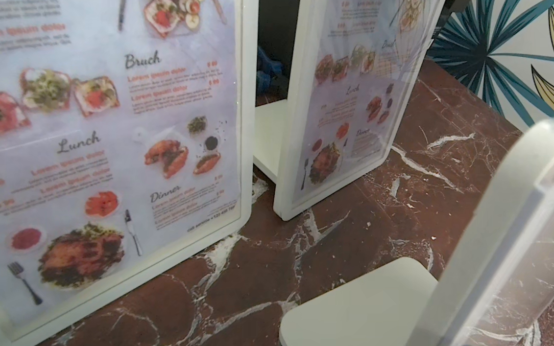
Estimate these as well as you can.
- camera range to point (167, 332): 224 mm
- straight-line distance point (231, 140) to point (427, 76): 486 mm
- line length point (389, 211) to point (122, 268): 248 mm
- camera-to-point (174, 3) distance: 165 mm
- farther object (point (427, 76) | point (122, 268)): point (427, 76)
